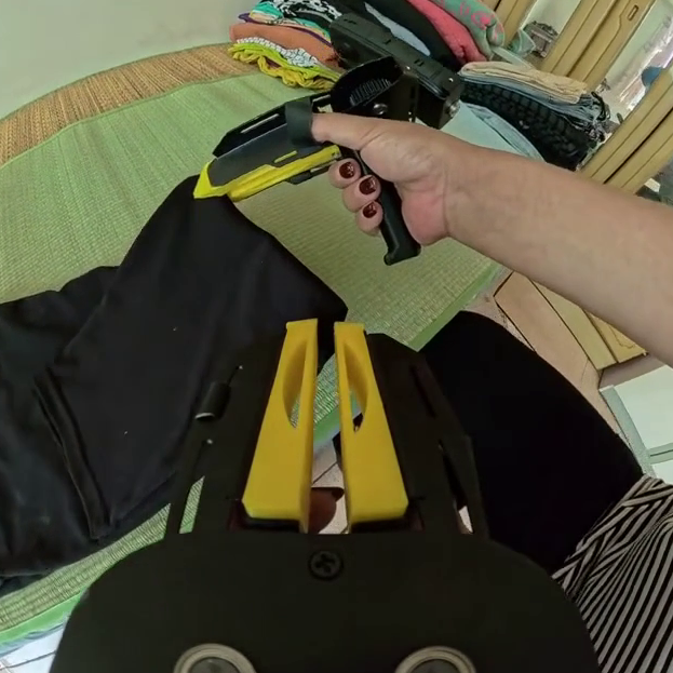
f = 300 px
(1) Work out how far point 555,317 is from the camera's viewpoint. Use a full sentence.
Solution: Point 555,317 sits 1718 mm from the camera.
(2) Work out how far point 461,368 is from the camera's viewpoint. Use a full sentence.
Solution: Point 461,368 sits 412 mm from the camera.
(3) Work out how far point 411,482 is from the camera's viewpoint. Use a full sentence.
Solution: Point 411,482 sits 68 mm from the camera.
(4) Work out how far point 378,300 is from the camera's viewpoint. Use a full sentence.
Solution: Point 378,300 sits 462 mm from the camera.
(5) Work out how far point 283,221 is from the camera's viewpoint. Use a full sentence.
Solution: Point 283,221 sits 483 mm from the camera.
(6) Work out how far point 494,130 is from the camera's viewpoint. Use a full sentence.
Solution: Point 494,130 sits 771 mm from the camera.
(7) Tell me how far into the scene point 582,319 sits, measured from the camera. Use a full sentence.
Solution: From the viewpoint of this photo, point 582,319 is 1576 mm away.
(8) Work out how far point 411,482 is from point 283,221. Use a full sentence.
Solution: Between point 411,482 and point 283,221, the distance is 486 mm.
